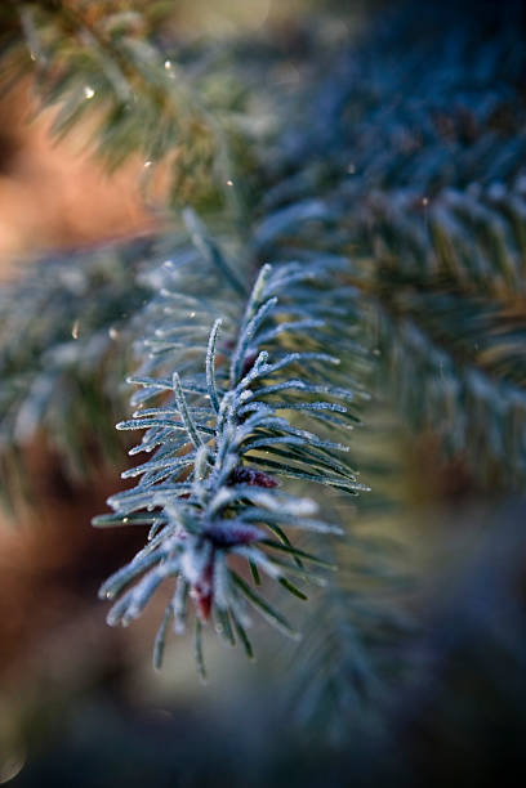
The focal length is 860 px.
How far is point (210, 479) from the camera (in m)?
0.14
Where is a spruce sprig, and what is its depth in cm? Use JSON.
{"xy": [233, 465], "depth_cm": 13.6}
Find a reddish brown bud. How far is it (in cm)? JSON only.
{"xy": [252, 478], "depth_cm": 14.0}
